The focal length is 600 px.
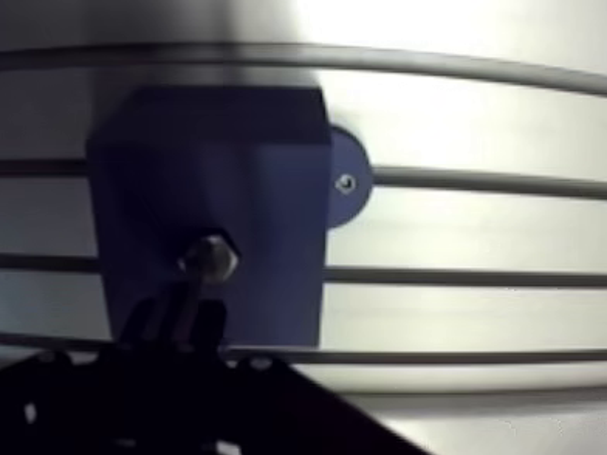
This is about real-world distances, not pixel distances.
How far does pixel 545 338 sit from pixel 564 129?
116mm

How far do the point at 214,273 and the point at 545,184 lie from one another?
16.3 centimetres

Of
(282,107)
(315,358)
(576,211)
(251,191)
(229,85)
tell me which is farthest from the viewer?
(315,358)

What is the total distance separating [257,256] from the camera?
0.608 ft

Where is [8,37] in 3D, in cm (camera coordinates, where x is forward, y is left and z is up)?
(21.6, 12.2, 8.0)

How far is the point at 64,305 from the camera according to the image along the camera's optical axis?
0.916ft

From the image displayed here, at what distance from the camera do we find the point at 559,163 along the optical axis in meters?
0.247

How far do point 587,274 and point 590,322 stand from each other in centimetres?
2.9

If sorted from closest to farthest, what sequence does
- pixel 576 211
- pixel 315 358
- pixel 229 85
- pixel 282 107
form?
pixel 282 107 → pixel 229 85 → pixel 576 211 → pixel 315 358

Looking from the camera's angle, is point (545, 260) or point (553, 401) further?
point (553, 401)

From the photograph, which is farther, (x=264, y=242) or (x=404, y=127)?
(x=404, y=127)

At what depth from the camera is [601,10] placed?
0.704 ft

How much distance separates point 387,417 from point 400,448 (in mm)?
212

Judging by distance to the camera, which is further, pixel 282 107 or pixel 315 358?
pixel 315 358

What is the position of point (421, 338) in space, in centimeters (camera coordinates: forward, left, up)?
(29.1, -5.9, -5.5)

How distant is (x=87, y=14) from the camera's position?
0.214m

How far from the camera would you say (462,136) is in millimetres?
242

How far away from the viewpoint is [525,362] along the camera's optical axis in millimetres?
304

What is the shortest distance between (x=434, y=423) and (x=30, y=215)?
232 millimetres

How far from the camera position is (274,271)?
0.188m

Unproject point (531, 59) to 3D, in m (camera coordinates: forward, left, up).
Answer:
(0.225, -0.094, 0.070)

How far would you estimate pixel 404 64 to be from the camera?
0.763 feet

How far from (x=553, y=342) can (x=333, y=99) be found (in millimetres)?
177
